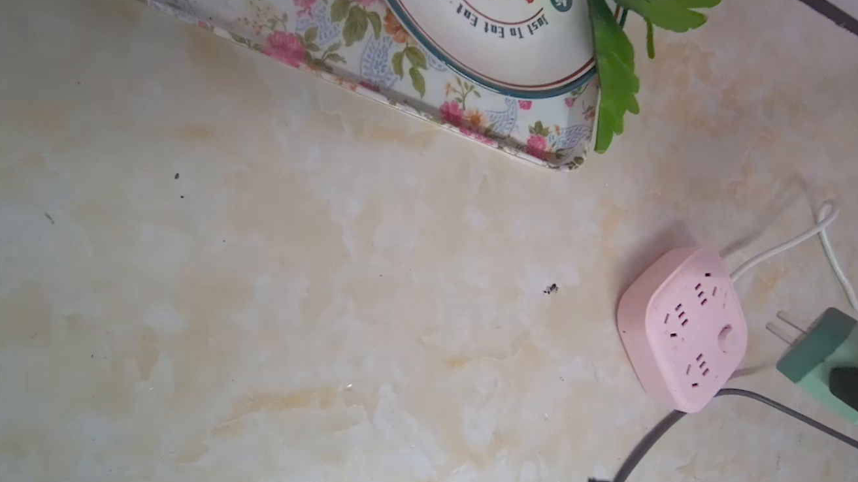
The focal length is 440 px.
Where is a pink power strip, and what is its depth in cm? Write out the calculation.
Position in the image: (679, 313)
Endpoints: (656, 261), (712, 398)
Apparent size = √((712 − 656)² + (398 − 261)²) = 148 px
Real size ≈ 10.4 cm
Depth = focal length × real size ÷ apparent size = 440 × 10.4 ÷ 148 = 30.9 cm
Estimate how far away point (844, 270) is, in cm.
46.8
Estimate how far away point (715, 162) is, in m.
0.38
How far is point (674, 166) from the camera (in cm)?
35.5
